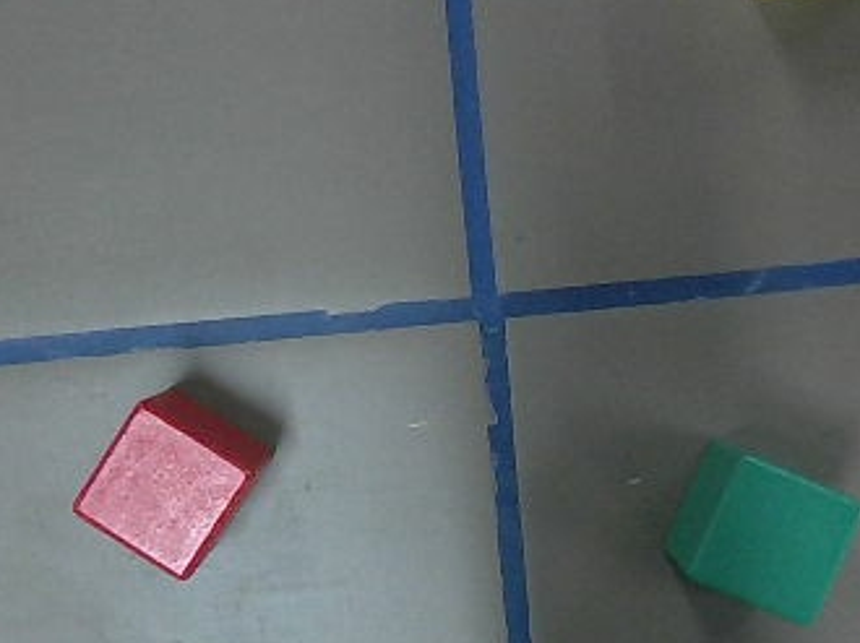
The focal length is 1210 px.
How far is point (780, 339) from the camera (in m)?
0.470
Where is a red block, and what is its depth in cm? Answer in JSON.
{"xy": [178, 475], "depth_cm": 43.1}
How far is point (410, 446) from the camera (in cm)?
47.8
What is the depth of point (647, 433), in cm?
47.6
